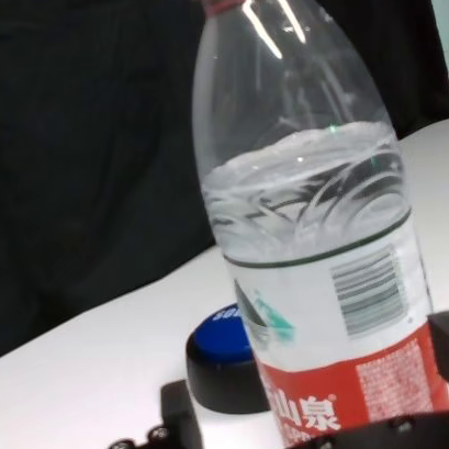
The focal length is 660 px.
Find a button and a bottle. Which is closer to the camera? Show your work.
Button: at (223, 351), depth ≈ 36.3 cm
Bottle: at (318, 257), depth ≈ 19.8 cm
Compare the depths: 19.8 < 36.3
Closer: bottle
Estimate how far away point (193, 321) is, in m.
0.49
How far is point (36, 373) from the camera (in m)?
0.50
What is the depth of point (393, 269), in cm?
20.3
